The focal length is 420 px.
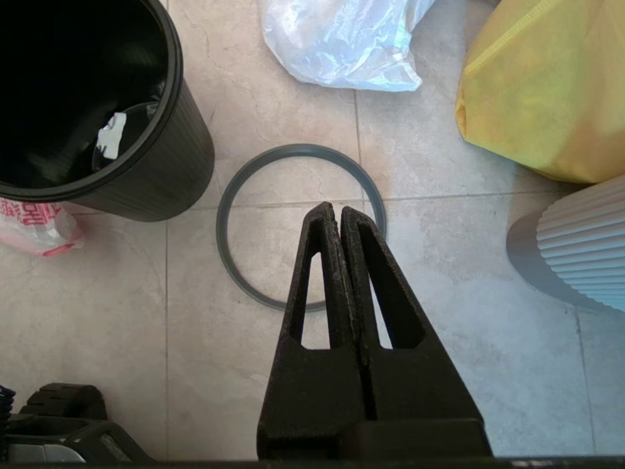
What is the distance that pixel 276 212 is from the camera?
0.638 metres

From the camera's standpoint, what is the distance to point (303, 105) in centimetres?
65.8

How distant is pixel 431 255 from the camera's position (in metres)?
0.627

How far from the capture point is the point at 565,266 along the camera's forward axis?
0.502m

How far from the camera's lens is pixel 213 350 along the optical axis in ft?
2.004

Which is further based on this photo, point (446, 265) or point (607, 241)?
point (446, 265)

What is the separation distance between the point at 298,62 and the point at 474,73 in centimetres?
25.1

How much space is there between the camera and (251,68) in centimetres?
66.7

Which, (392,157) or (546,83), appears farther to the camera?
(392,157)

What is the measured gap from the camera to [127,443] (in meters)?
0.427

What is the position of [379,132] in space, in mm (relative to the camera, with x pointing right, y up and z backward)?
(103, 159, -651)

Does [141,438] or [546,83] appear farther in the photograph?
[141,438]

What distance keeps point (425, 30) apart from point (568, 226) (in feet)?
1.279

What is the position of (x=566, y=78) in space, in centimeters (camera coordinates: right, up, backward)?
(29.2, 17.9, -47.9)

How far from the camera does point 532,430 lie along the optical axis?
0.592 m

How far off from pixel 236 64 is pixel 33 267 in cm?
44.9

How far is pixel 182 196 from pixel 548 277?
50.7 cm
